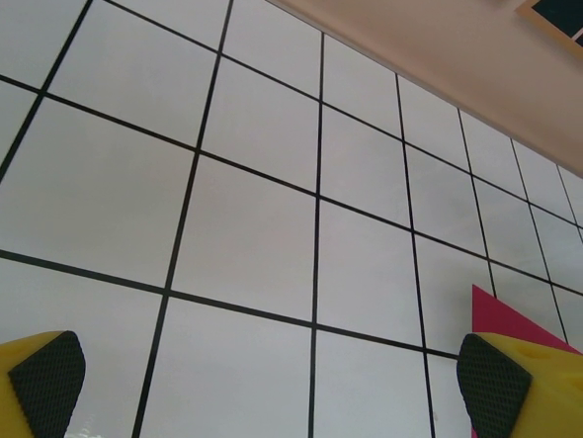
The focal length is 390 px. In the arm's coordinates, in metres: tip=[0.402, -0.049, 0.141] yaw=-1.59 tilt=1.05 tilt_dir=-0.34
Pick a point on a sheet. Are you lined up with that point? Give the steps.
Sheet: pixel (503, 316)
Going straight down, the gripper lands at: (142, 387)
Offset right in the picture ≈ 0.294 m
Offset up in the picture ≈ 0.066 m
Picture right, in the arm's axes = (cos(yaw), sin(yaw)) = (cos(-1.59), sin(-1.59)) = (-0.019, -1.000)
Picture up, in the arm's axes = (-sin(yaw), cos(yaw)) = (1.000, -0.019)
Move = offset right × picture right + offset up × picture up = 0.294 × (-0.019, -1.000) + 0.066 × (1.000, -0.019) = (0.060, -0.295) m
Goal = tip + move = (0.402, -0.049) + (0.060, -0.295) = (0.462, -0.344) m
Length of the move = √(0.060² + (-0.295)²) = 0.301 m
Lined up (within 0.02 m)? 0.301 ≥ 0.02, so no
